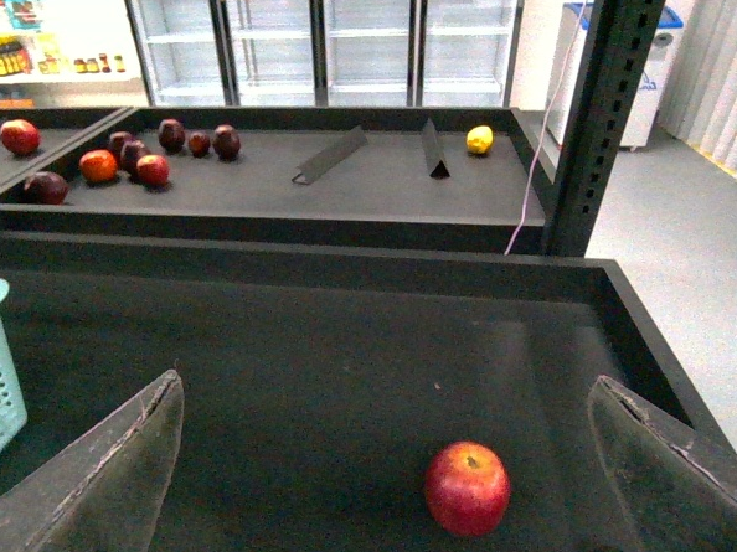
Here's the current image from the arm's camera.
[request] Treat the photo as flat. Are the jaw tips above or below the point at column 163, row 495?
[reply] Above
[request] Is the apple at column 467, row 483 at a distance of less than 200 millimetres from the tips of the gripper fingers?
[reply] Nope
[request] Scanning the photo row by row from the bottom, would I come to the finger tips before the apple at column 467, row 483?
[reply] Nope
